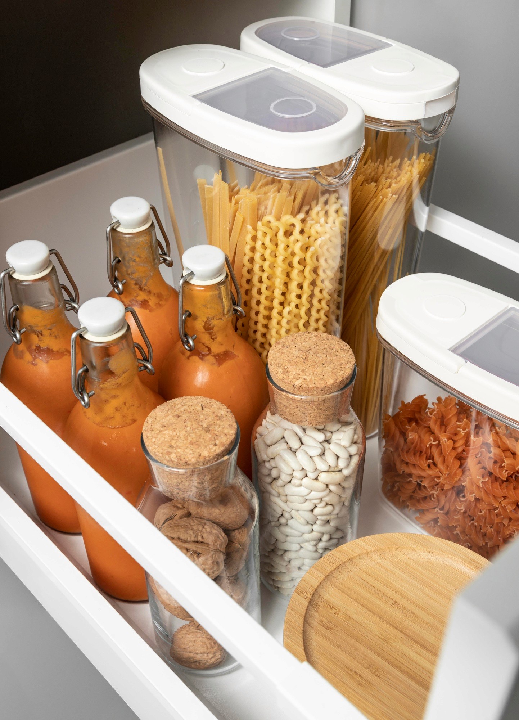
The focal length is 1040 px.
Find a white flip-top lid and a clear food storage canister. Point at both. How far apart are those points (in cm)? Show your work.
White flip-top lid: at (252, 107), depth ≈ 73.5 cm
Clear food storage canister: at (382, 167), depth ≈ 79.9 cm
Gap across the image ≈ 10.4 cm
Depth gap = 79.9 - 73.5 = 6.4 cm
Straight-line distance = √(gap across the image² + depth gap²) = √(10.4² + 6.4²) = 12.2 cm
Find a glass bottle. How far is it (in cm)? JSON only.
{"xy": [111, 431], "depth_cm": 69.1}
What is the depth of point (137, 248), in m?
0.728
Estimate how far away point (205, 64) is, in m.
0.782
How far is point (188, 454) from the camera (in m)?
0.619
